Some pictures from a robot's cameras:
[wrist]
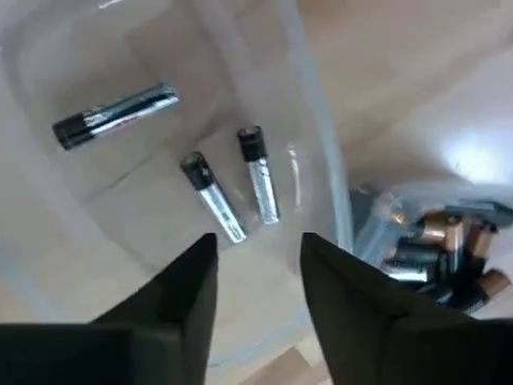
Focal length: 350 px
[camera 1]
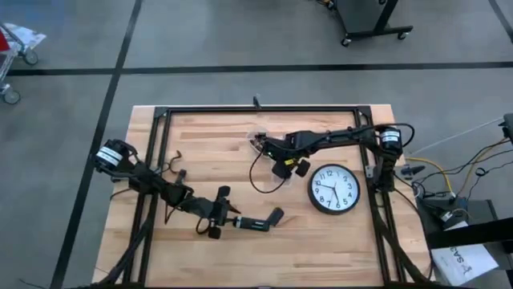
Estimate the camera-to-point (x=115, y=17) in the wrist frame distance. 0.120 m.
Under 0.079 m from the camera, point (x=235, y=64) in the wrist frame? Nope.
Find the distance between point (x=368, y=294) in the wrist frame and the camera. 0.069 m.
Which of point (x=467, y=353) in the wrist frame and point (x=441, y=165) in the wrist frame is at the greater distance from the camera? Point (x=441, y=165) in the wrist frame.
